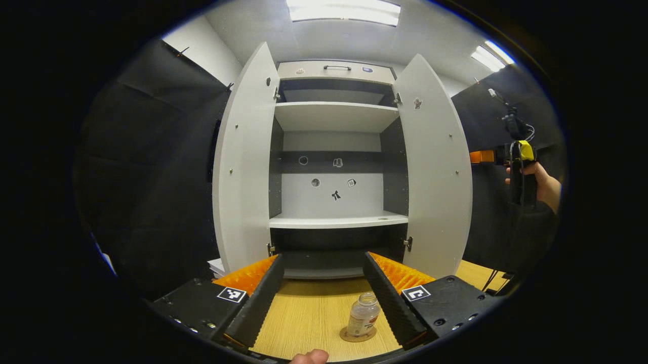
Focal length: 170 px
How far back from the lens is point x=252, y=181? Around 351 mm.
How far is the white cabinet @ x=333, y=167 from where the picture was taken? That's 753 mm.
Quick one: depth of the cabinet shelves @ x=336, y=221? Estimated at 506 mm.
Is point x=386, y=228 more than 1000 mm from where the picture was taken? (Y/N) N
Please verify whether the lens is less than 1500 mm from point x=194, y=247. (Y/N) Y
